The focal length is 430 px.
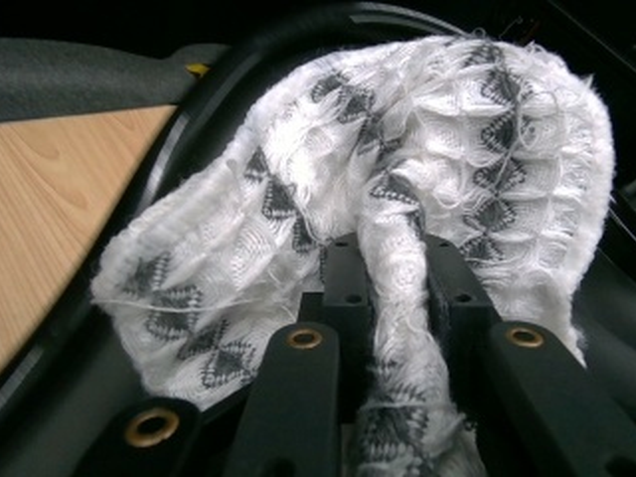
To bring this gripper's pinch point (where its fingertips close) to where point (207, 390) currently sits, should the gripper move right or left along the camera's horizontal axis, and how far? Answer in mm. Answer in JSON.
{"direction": "left", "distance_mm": 43}

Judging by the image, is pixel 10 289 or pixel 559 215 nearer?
pixel 559 215

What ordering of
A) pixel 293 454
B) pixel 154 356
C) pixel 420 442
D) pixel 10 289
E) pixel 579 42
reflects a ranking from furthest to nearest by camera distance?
pixel 579 42 → pixel 10 289 → pixel 154 356 → pixel 420 442 → pixel 293 454

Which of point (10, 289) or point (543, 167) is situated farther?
point (10, 289)

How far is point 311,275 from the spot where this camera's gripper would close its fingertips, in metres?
0.02

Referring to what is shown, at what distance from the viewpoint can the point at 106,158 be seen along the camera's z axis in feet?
1.14

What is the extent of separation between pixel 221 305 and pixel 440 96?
0.259ft

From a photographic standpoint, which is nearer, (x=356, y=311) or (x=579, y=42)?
(x=356, y=311)

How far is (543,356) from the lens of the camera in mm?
62

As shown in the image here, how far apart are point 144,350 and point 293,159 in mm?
59

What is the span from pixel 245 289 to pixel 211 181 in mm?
28

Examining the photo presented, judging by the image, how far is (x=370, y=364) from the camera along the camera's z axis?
8.0cm

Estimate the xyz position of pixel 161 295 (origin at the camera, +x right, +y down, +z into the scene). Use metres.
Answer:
(-0.036, 0.013, 0.102)

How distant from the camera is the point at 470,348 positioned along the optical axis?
7.5 cm

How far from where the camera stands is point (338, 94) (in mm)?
122

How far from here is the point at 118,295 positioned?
99 mm

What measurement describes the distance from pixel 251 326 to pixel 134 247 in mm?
35

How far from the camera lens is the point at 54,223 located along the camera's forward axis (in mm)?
300

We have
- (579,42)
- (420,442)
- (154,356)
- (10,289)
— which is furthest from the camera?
(579,42)

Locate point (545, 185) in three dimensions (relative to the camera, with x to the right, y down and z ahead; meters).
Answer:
(0.060, -0.014, 0.110)

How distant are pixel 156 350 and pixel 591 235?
0.11m

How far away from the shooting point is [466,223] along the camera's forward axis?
0.12 m

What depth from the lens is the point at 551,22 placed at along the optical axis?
822 mm

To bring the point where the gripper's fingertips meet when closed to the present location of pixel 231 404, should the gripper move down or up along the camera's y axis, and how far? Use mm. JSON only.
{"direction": "down", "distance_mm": 19}

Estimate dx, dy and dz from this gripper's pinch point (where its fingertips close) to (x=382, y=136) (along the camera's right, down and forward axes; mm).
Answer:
(1, -35, 9)

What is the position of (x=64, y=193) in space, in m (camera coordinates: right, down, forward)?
(-0.177, -0.031, 0.316)

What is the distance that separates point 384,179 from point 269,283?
0.130ft
